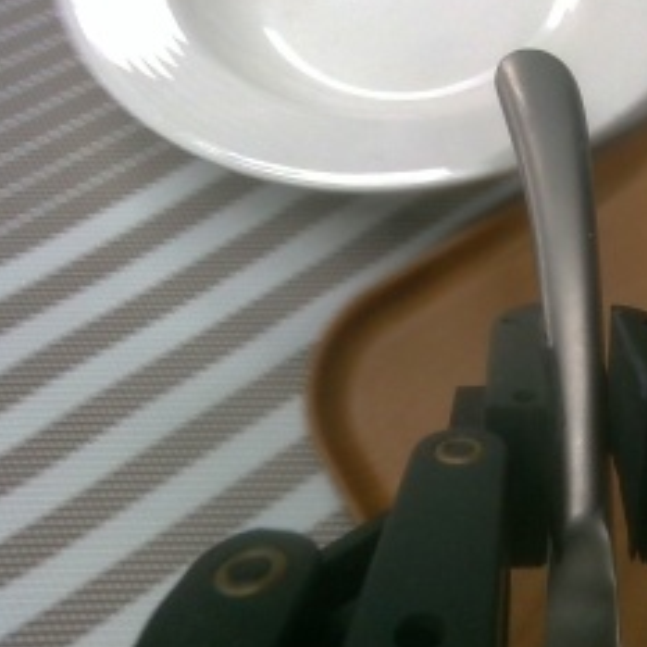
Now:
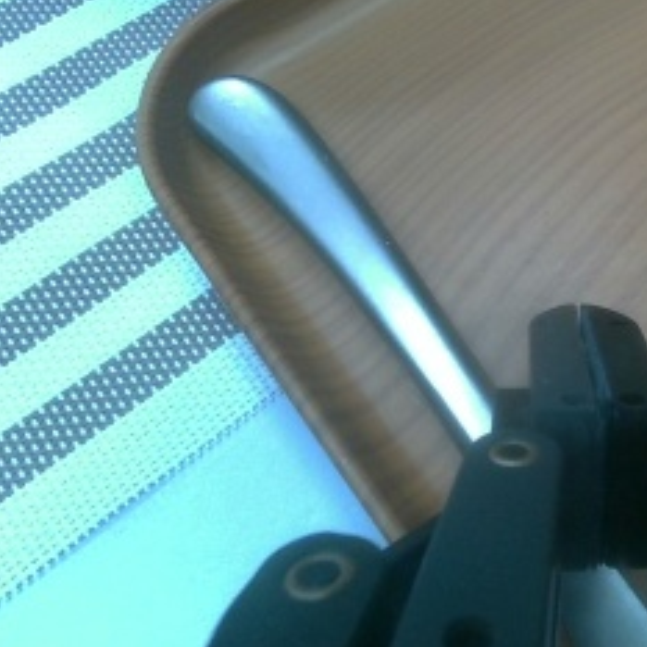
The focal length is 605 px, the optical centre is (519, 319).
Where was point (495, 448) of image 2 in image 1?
on the gripper
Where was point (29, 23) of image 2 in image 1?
[219, 279]
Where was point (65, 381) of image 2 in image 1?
hidden
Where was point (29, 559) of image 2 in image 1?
out of view
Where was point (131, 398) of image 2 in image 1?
hidden
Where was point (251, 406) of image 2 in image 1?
hidden
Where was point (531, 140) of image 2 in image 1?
hidden
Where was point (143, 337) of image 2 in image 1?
hidden
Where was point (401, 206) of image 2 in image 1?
hidden
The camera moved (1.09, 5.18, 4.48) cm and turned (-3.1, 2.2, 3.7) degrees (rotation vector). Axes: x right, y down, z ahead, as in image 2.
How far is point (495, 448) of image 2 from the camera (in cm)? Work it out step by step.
Same point in image 1: it moves with the camera, so can't triangulate
Estimated depth ≈ 7.2 cm
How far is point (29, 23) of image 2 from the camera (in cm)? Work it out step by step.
Same point in image 1: (219, 279)
Lens distortion: small
Corrected for the turn = (219, 279) rotated by (3.1, -2.2, -3.7) degrees = (185, 266)
Disparity in y = 266 − 23 = 243 px
Pixels from centre = 266 − 319 = -53 px
Depth = (focal length × move down − pixels from centre × move ahead) / disparity = (605 × 5.18 − (-53) × 4.48) / 243 = (3133.9 − (-237.44)) / 243 = 3371.34 / 243 = 13.9 cm
